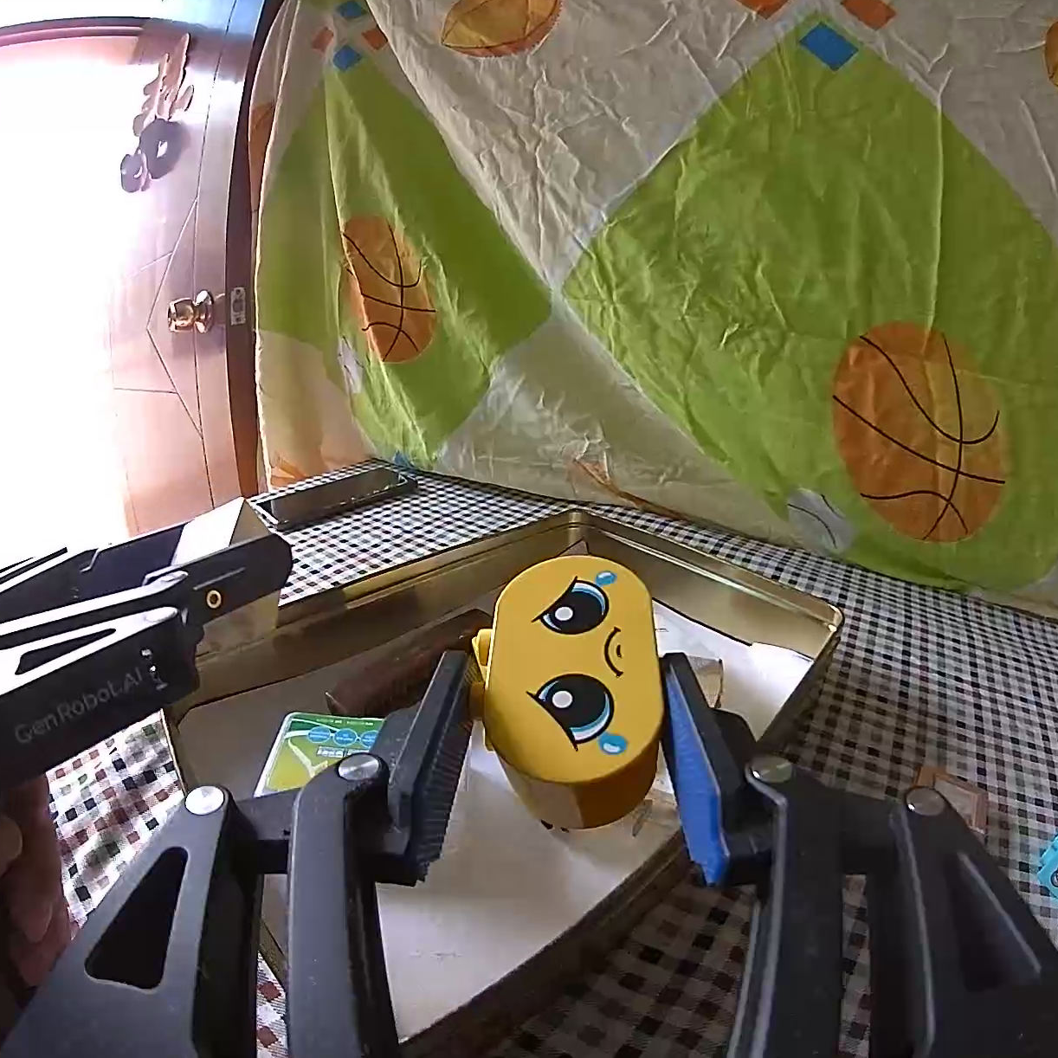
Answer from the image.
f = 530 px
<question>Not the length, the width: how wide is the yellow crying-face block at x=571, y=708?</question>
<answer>Probably around 3.9 centimetres.</answer>
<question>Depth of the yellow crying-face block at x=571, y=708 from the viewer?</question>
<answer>10.4 centimetres from the camera.</answer>
